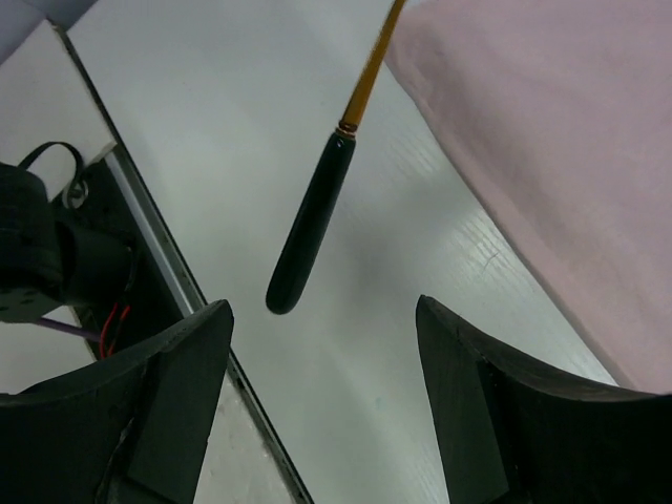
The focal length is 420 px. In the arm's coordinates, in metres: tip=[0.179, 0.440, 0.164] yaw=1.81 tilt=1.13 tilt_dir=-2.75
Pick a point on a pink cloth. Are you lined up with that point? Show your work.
Pink cloth: pixel (544, 97)
Where the gripper would land if it went straight down: (392, 327)
Offset right in the picture: about 0.104 m
Offset up in the picture: about 0.135 m
Picture right, in the arm's axes = (cos(yaw), sin(yaw)) = (cos(1.81), sin(1.81)) = (-0.237, 0.972)
Picture up, in the arm's axes = (-sin(yaw), cos(yaw)) = (-0.972, -0.237)
Move = offset right * picture right + offset up * picture up = 0.104 * (-0.237, 0.972) + 0.135 * (-0.972, -0.237) = (-0.156, 0.069) m
New position = tip + move = (0.179, 0.440) + (-0.156, 0.069) = (0.023, 0.509) m
Length of the move = sqrt((-0.156)^2 + 0.069^2) = 0.171 m
Lined up (within 0.02 m)? 0.171 >= 0.02, so no
